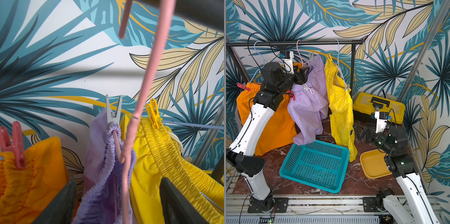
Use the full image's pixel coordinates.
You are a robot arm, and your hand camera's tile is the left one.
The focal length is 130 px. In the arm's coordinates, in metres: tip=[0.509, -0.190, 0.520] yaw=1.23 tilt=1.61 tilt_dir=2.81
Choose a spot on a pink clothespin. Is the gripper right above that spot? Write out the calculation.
Pink clothespin: pixel (12, 145)
Spot straight below the gripper: (118, 182)
Error right in the image ≈ -0.116 m
Error up in the image ≈ 0.046 m
Image right, in the arm's axes = (cos(yaw), sin(yaw)) = (cos(1.23), sin(1.23)) = (0.334, 0.942)
Image up, in the arm's axes = (-sin(yaw), cos(yaw)) = (-0.942, 0.334)
Move = error right * image right + error up * image up = -0.116 * (0.334, 0.942) + 0.046 * (-0.942, 0.334) = (-0.082, -0.094) m
New position = tip + move = (0.509, -0.190) + (-0.082, -0.094) = (0.427, -0.284) m
Distance to move = sqrt((-0.082)^2 + (-0.094)^2) = 0.125 m
Lined up (within 0.02 m)? 0.125 >= 0.02, so no
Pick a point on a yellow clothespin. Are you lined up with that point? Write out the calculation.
Yellow clothespin: pixel (153, 113)
Spot straight below the gripper: (118, 182)
Error right in the image ≈ 0.071 m
Error up in the image ≈ 0.158 m
Image right, in the arm's axes = (cos(yaw), sin(yaw)) = (cos(1.23), sin(1.23)) = (0.334, 0.942)
Image up, in the arm's axes = (-sin(yaw), cos(yaw)) = (-0.942, 0.334)
Move = error right * image right + error up * image up = 0.071 * (0.334, 0.942) + 0.158 * (-0.942, 0.334) = (-0.125, 0.120) m
New position = tip + move = (0.509, -0.190) + (-0.125, 0.120) = (0.384, -0.070) m
Distance to move = sqrt((-0.125)^2 + 0.120^2) = 0.173 m
Lined up (within 0.02 m)? 0.173 >= 0.02, so no
